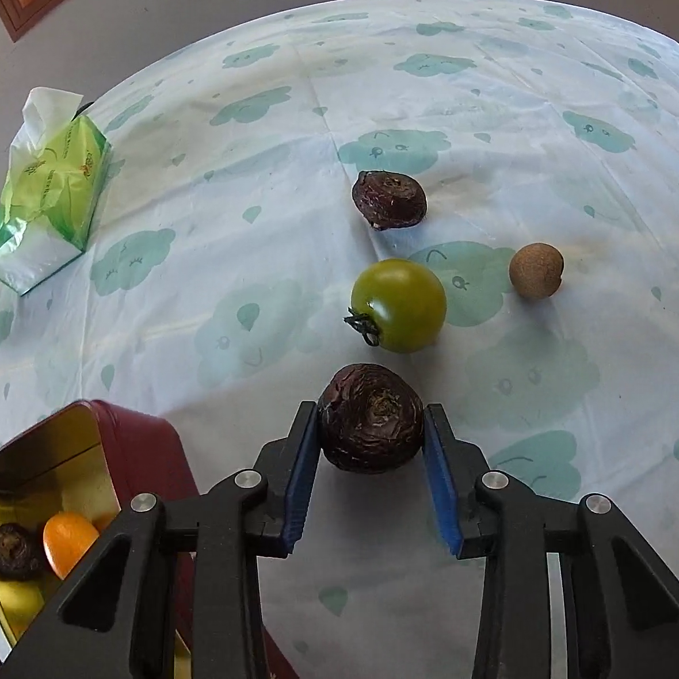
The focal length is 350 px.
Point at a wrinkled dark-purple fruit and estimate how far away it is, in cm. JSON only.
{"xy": [371, 419], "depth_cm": 10.5}
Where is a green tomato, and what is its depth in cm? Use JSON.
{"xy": [399, 305], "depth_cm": 12.3}
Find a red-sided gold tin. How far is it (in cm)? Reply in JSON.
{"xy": [80, 449], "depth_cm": 12.9}
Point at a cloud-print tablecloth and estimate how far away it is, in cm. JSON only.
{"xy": [541, 121], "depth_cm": 20.1}
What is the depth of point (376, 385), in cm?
11.1
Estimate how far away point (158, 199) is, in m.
0.200
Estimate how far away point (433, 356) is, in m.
0.144
